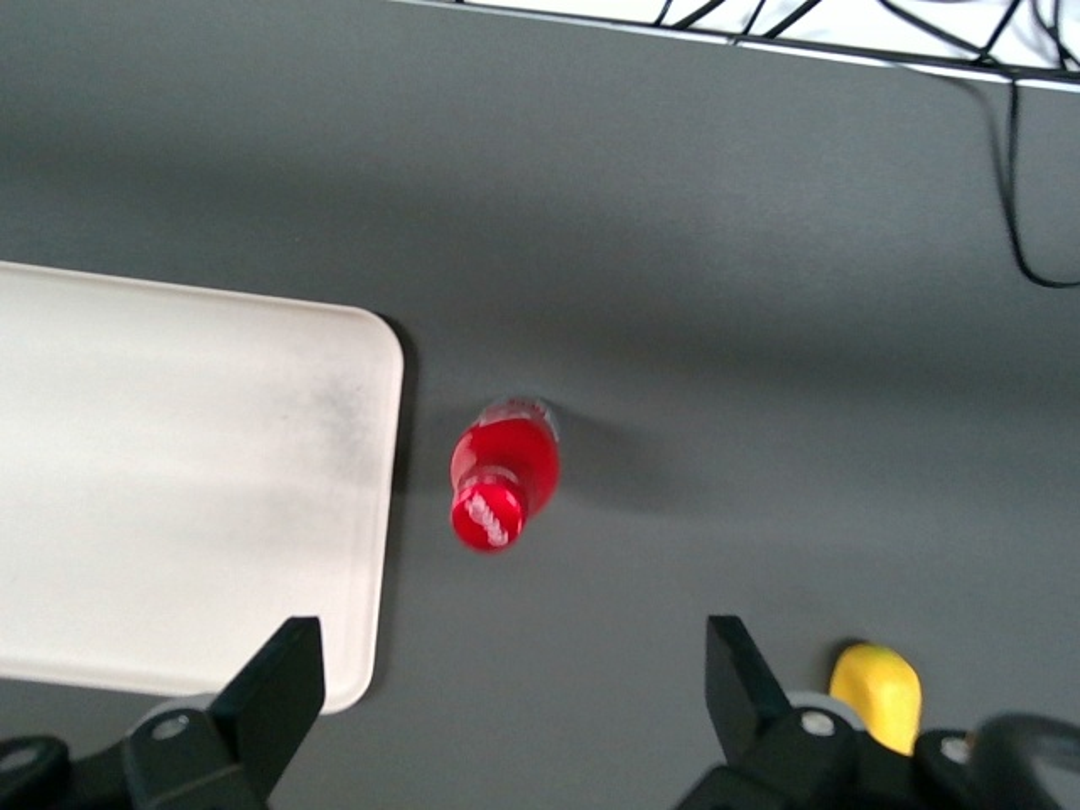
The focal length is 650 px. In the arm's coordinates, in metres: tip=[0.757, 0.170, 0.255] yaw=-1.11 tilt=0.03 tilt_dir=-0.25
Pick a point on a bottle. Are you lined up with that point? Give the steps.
Bottle: at (503, 464)
Where the gripper would land: (517, 529)
Gap right in the image ≈ -0.006 m
Gap up in the image ≈ 0.017 m
Image right, in the arm's axes = (cos(yaw), sin(yaw)) = (cos(-1.11), sin(-1.11)) = (0.445, -0.896)
Image up, in the arm's axes = (-sin(yaw), cos(yaw)) = (0.896, 0.445)
Move = gap right × image right + gap up × image up = -0.006 × (0.445, -0.896) + 0.017 × (0.896, 0.445) = (0.013, 0.013) m
New position = tip + move = (0.757, 0.170) + (0.013, 0.013) = (0.770, 0.183) m
Length of the move = √(0.013² + 0.013²) = 0.018 m
Lined up (within 0.02 m)? 0.018 < 0.02, so yes
